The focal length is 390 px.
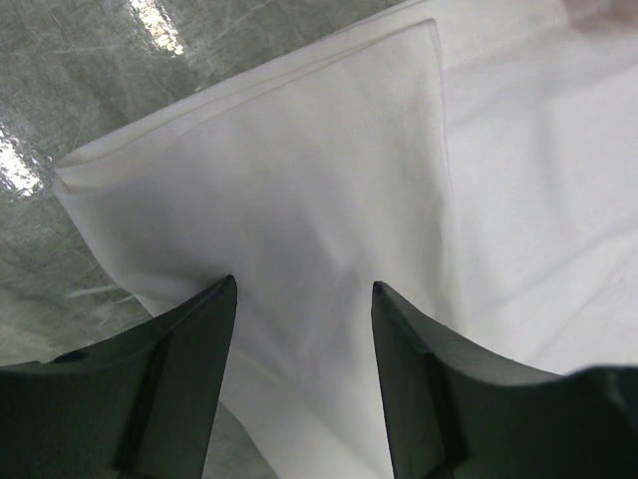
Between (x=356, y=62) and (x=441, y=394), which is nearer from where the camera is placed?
(x=441, y=394)

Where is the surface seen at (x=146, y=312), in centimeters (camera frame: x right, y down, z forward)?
(-6.4, 2.6, 14.4)

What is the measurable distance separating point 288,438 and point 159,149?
147 mm

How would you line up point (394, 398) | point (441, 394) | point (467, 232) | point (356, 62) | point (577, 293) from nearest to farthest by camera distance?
point (441, 394)
point (394, 398)
point (356, 62)
point (467, 232)
point (577, 293)

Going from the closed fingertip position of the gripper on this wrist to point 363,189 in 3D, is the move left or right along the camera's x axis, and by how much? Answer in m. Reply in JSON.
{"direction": "right", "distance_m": 0.025}

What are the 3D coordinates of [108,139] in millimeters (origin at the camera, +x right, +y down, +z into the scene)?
(-65, -32, 121)

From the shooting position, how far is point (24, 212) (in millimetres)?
119

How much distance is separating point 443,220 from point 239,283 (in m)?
0.097

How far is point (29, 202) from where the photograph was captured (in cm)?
11.9

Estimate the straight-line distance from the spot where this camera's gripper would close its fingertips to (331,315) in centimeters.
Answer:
3.2

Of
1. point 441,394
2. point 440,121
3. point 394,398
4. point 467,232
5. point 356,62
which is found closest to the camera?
point 441,394

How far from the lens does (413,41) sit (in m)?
0.147

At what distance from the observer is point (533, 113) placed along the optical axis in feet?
0.588

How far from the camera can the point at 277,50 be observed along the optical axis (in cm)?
13.1

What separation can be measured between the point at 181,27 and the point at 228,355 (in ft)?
0.400

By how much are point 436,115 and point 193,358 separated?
130mm

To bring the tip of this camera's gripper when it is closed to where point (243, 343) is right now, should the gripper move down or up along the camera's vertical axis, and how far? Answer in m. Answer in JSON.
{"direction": "down", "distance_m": 0.025}

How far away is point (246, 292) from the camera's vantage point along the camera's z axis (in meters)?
0.155

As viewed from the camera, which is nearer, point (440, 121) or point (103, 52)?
point (103, 52)

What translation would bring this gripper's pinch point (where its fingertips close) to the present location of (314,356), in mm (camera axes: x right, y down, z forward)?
(4, 35, 31)

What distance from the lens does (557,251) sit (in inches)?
8.66

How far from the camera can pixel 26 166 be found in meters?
0.116

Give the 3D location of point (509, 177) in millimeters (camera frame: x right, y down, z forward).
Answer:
(93, -31, 188)

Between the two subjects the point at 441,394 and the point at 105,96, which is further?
the point at 105,96

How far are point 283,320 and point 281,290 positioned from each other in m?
0.014

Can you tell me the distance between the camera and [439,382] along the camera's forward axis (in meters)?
0.067

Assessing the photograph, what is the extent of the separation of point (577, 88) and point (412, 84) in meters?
0.093
